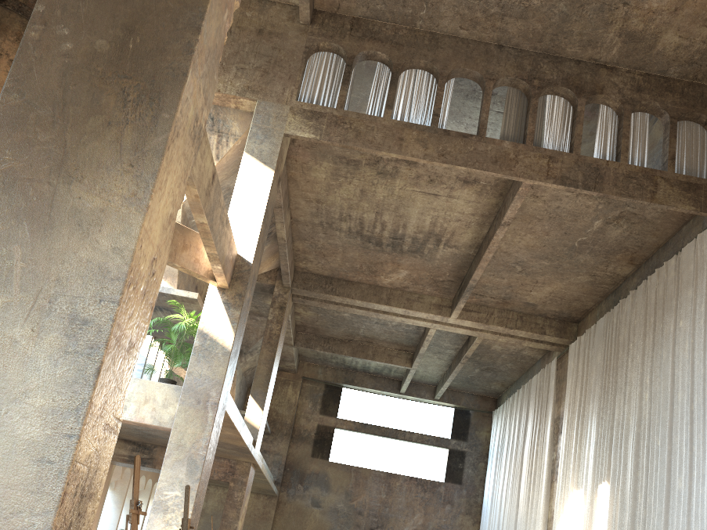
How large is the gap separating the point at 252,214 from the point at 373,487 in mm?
17341

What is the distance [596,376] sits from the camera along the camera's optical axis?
1648cm

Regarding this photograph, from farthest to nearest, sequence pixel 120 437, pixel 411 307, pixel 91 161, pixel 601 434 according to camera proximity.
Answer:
pixel 411 307
pixel 120 437
pixel 601 434
pixel 91 161

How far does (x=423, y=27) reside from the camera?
13703 millimetres

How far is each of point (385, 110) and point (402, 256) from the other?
207 inches

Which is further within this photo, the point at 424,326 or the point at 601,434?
the point at 424,326

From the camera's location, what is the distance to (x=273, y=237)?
1770 centimetres

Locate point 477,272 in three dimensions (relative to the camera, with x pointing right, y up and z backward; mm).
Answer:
(2914, -175, -16303)

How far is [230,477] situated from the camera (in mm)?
17088

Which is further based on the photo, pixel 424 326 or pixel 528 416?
pixel 528 416

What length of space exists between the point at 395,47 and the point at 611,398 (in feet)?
28.8

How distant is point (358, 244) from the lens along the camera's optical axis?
57.0 ft

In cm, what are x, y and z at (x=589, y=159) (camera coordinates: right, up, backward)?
(427, 189, -1278)

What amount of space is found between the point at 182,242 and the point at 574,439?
1115 cm

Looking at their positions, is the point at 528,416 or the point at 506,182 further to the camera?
the point at 528,416

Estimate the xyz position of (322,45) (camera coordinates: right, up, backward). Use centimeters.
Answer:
(-57, 406, -1362)

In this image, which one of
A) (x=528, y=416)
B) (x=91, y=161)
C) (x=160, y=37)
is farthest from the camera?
(x=528, y=416)

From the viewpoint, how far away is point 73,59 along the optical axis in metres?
4.65

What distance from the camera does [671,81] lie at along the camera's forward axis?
13.6m

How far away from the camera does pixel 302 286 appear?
19360 millimetres

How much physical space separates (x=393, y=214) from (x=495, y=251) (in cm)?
266

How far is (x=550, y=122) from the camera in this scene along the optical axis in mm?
13475

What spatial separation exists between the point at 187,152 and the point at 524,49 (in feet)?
34.1
